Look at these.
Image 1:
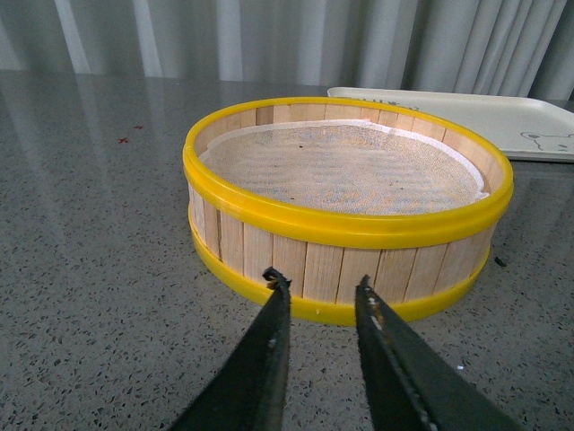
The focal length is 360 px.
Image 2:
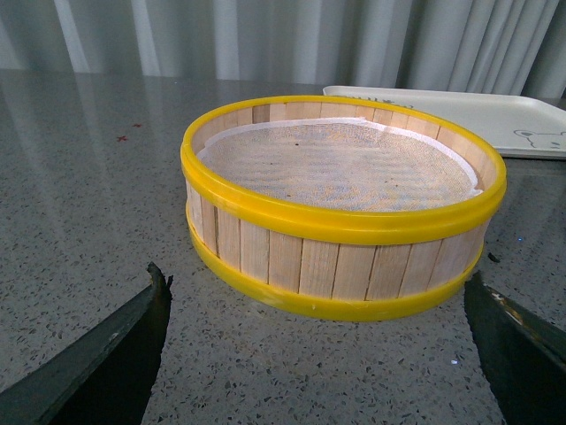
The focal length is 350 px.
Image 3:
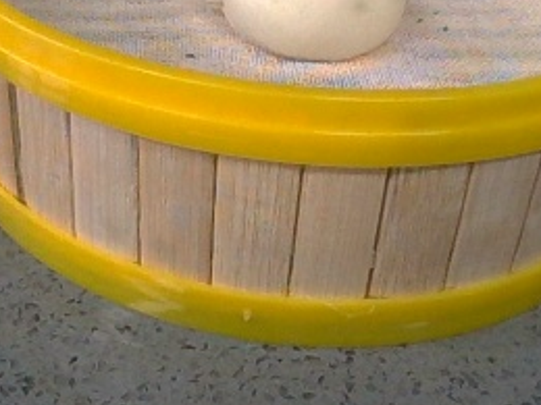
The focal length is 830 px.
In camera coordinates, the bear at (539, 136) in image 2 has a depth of 49.6cm.
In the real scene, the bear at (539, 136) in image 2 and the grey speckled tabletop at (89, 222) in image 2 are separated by 57.3cm, point to point.
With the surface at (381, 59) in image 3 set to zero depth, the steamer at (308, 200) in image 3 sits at -8.1cm.
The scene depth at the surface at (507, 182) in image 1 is 20.3cm.
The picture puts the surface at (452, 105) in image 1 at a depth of 63.7cm.
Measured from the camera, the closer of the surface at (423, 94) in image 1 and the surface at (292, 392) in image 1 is the surface at (292, 392) in image 1.
